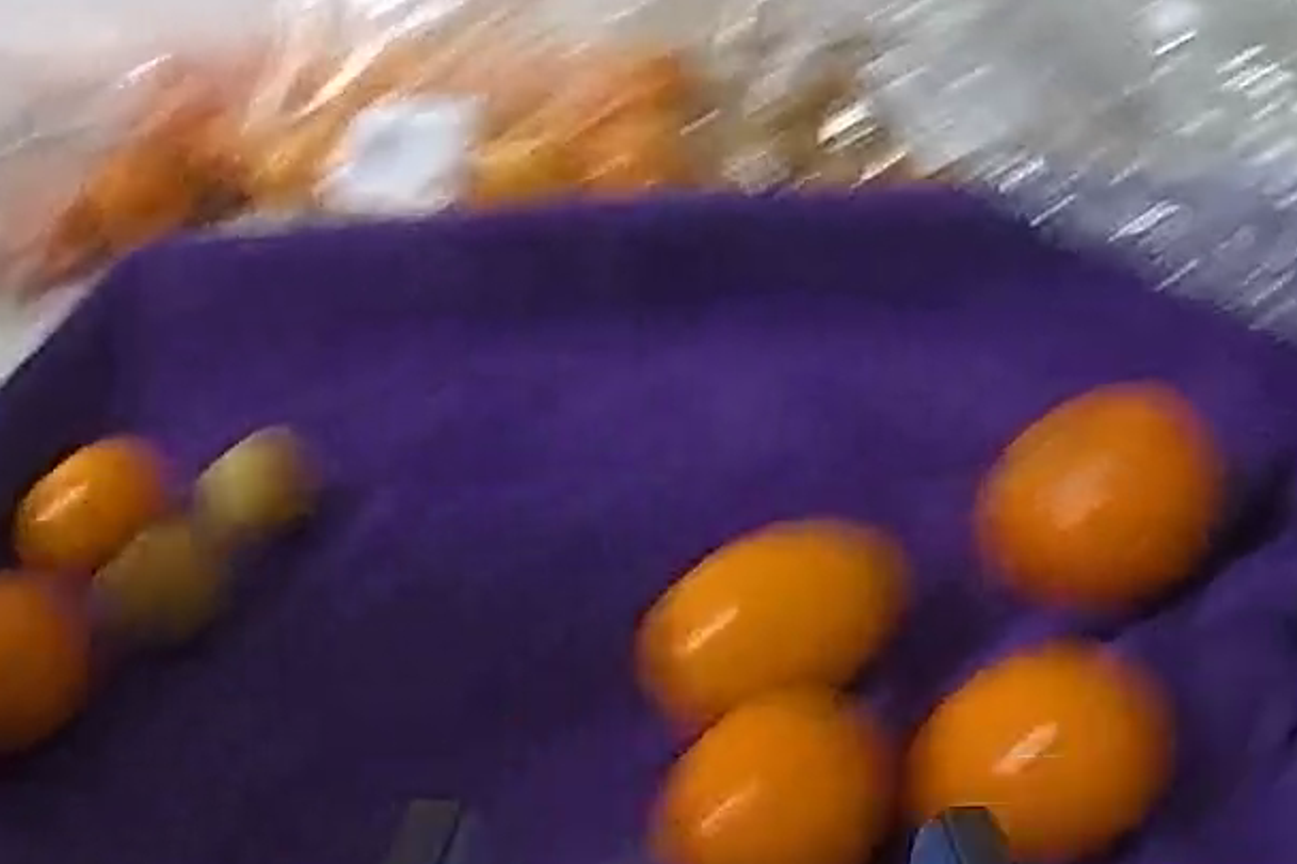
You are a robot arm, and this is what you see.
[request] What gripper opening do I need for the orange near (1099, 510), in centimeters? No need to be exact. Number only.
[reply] 5
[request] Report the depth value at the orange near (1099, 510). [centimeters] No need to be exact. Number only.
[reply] 22
